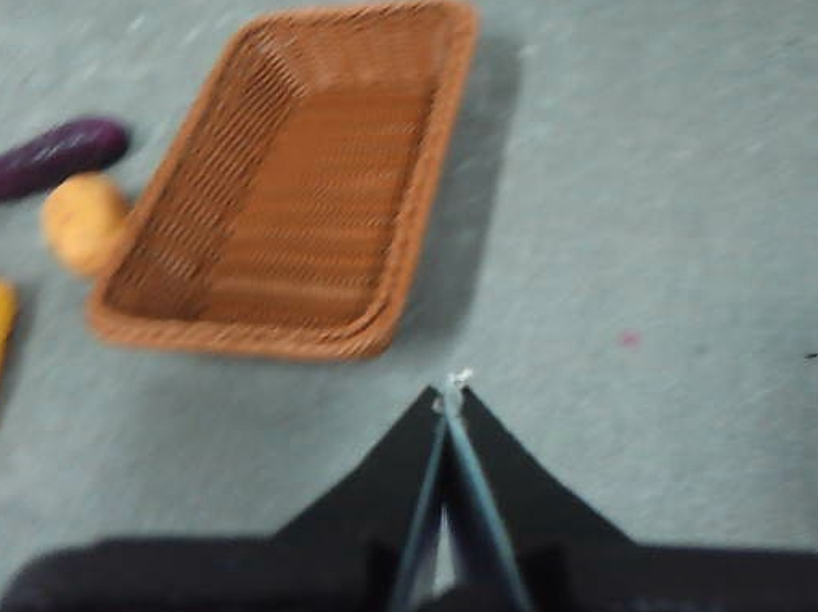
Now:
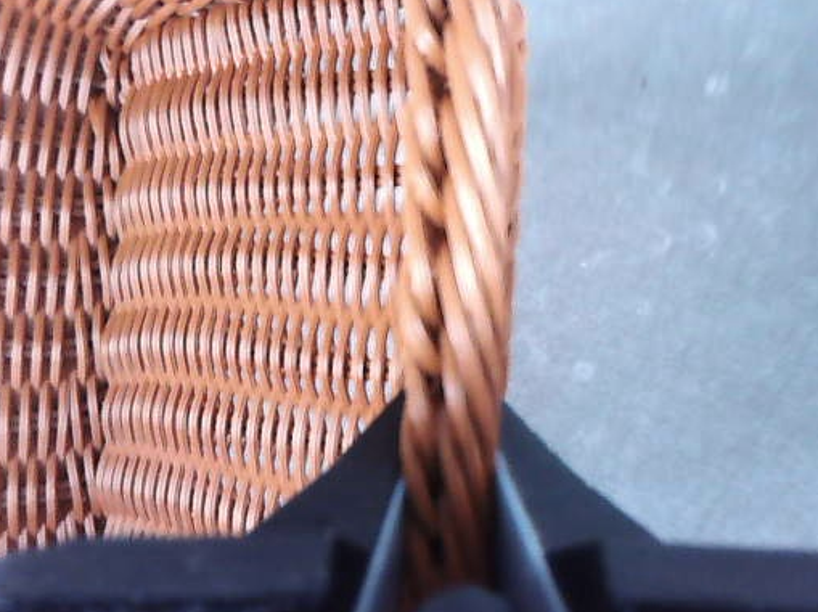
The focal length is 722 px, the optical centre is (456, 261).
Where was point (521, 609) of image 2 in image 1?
on the gripper
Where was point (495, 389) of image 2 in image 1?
moved
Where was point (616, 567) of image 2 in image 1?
on the gripper
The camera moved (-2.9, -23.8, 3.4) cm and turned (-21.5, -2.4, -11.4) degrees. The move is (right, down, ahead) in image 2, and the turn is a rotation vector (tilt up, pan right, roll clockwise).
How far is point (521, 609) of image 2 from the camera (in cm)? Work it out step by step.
Same point in image 1: it moves with the camera, so can't triangulate
Estimated depth: about 8.6 cm
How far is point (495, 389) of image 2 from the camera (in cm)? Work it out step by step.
Same point in image 1: it moved, so can't triangulate
Estimated depth: about 9.8 cm
